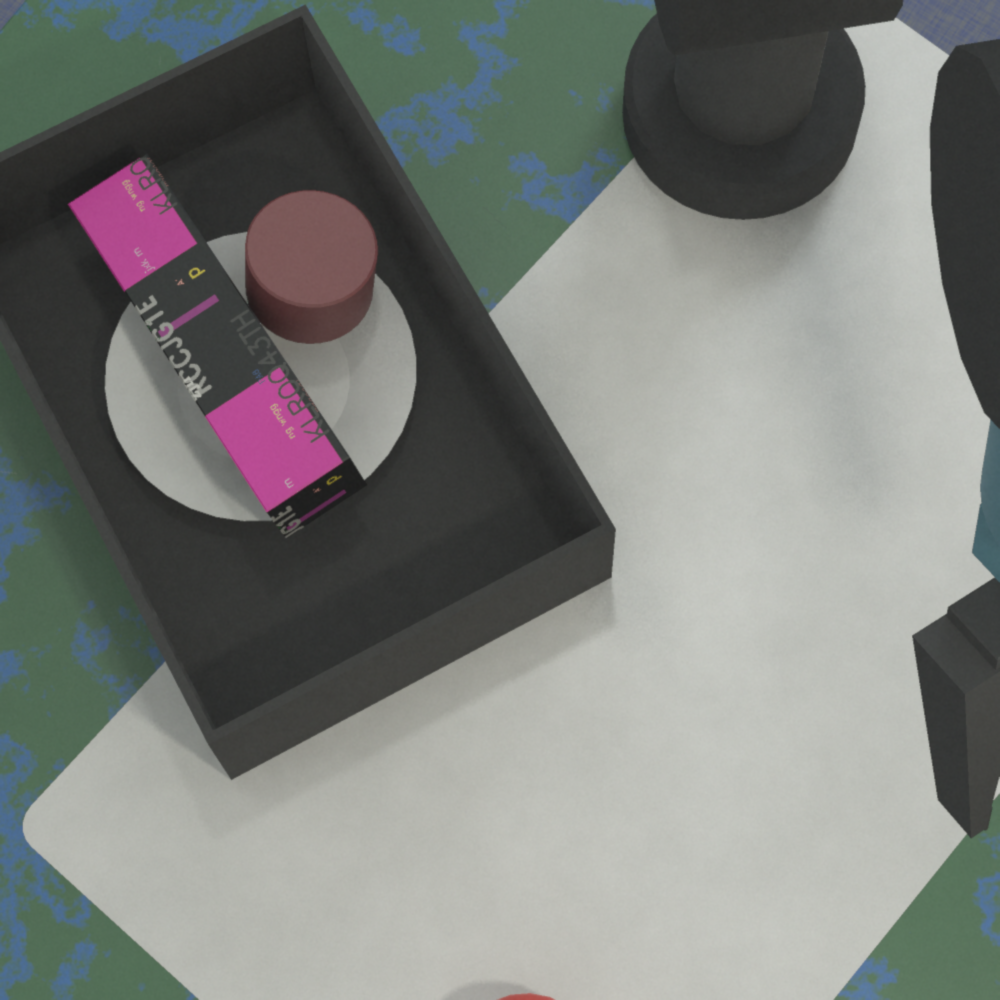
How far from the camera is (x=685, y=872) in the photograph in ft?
3.394

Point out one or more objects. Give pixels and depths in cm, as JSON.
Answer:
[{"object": "box", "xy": [218, 347], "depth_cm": 105.1}]

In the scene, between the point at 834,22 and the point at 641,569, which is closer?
the point at 834,22

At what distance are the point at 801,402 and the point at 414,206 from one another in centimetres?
21.0

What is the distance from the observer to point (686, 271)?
112.8cm

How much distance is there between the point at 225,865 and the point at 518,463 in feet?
0.764

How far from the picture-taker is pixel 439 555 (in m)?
1.081

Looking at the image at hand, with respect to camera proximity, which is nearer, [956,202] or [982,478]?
[956,202]

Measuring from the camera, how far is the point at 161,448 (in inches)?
42.85

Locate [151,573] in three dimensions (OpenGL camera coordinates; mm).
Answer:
(-164, -35, -1081)

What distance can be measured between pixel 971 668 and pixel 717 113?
510 millimetres

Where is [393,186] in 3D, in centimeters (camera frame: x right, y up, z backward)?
(-5.0, 14.8, -108.5)

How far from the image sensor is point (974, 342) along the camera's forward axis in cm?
54.8

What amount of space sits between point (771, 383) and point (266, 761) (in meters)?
0.301

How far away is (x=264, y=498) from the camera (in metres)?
1.021

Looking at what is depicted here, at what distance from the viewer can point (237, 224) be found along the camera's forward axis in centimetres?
113.8

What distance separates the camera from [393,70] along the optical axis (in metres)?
1.167

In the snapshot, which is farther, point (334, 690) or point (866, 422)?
point (866, 422)
